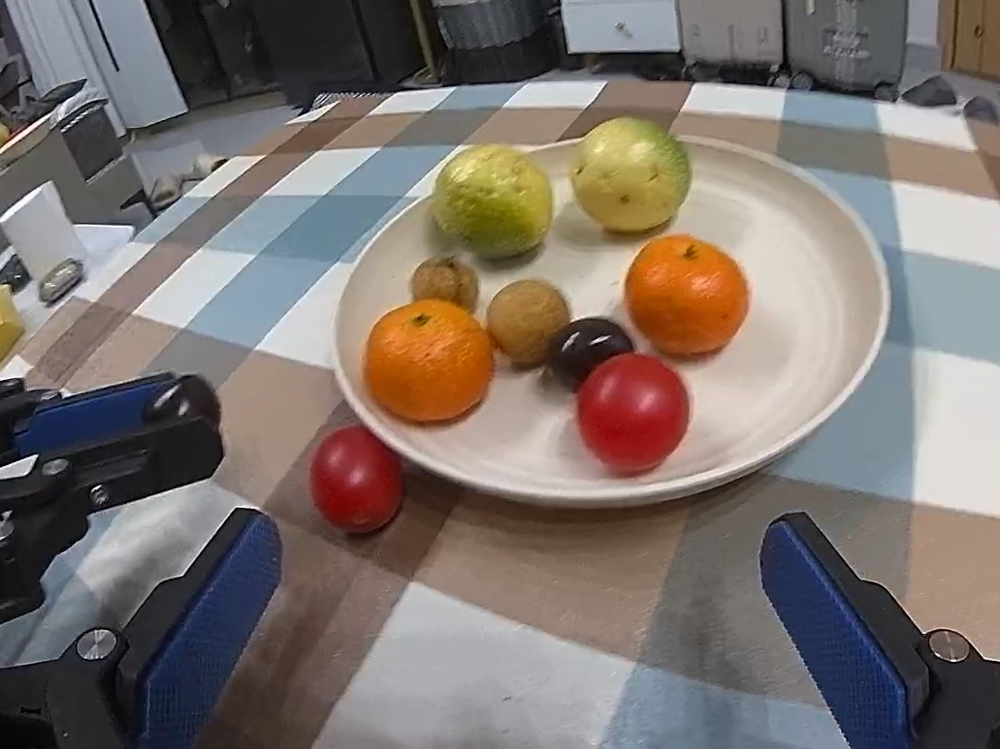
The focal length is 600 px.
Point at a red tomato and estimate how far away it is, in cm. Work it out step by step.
Position in the image: (358, 479)
Opposite edges: (316, 448), (395, 517)
Size in pixels = sqrt((395 - 316)^2 + (517 - 448)^2) = 105 px
Real size ≈ 3.3 cm
Distance from the camera = focal length * real size / size in pixels = 600 * 3.3 / 105 = 18.9 cm
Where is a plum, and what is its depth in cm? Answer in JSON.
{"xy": [182, 400], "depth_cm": 14.7}
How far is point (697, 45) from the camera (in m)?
1.643
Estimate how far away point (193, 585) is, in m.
0.080
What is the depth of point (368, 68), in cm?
211.4
